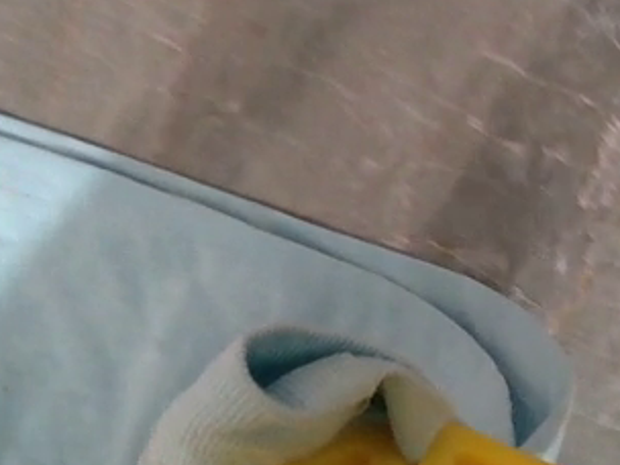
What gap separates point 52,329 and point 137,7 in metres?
0.091

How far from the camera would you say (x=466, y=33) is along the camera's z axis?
0.168 meters

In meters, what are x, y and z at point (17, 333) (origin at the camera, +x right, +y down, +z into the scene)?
(-0.079, 0.027, 0.234)

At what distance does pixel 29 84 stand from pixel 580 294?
14.7 centimetres

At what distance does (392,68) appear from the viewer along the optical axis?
6.91 inches

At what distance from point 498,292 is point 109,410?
0.371ft

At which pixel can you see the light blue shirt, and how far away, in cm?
(64, 313), 22.6 cm

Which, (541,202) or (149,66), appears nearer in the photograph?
(541,202)

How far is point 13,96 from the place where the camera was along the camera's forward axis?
21.5 cm

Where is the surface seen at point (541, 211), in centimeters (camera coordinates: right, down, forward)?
(5.1, -0.5, 17.1)

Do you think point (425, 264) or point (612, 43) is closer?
point (612, 43)

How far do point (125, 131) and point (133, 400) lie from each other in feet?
0.238

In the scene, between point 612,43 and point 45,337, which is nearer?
point 612,43

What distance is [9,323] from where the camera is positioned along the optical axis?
23.4 centimetres

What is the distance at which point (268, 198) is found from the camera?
19.5cm

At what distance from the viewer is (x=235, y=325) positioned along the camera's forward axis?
20.7cm

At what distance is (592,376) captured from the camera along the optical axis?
0.176 meters

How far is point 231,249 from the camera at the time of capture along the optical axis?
202 mm
